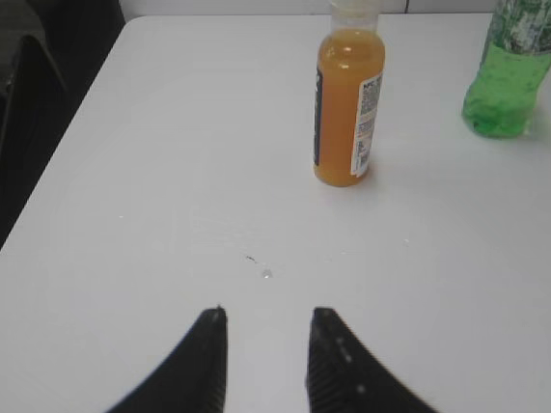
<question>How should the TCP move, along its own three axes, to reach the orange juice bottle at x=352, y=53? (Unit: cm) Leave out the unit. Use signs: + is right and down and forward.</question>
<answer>[6.5, -6.3, 26.2]</answer>
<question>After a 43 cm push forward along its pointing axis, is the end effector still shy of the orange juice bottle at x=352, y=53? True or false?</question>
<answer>false</answer>
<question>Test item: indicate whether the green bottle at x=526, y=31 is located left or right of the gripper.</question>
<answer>right</answer>
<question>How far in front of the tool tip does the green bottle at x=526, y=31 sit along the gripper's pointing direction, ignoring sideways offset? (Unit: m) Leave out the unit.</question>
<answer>0.313</answer>
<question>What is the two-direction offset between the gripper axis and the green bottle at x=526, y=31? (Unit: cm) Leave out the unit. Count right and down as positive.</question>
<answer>[21.3, -7.8]</answer>
